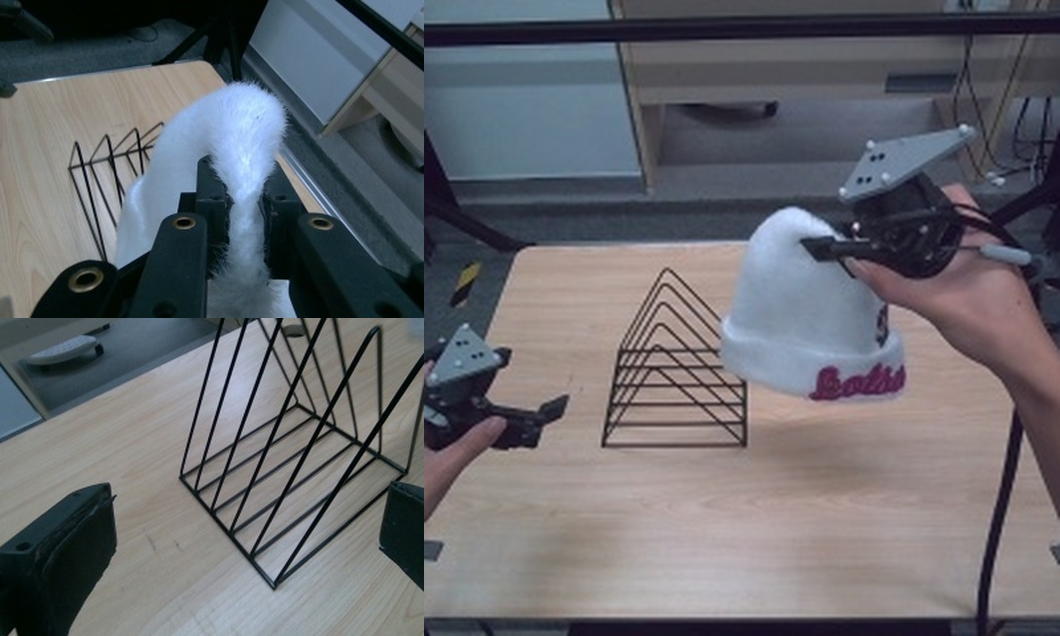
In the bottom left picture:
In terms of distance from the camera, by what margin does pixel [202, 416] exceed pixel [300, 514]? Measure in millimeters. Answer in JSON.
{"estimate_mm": 109}
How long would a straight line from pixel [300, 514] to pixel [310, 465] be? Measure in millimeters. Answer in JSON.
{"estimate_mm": 65}
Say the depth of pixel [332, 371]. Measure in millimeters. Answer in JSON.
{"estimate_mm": 422}
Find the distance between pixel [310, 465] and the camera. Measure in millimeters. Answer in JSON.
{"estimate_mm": 322}
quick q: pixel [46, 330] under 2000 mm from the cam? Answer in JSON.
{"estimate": true}
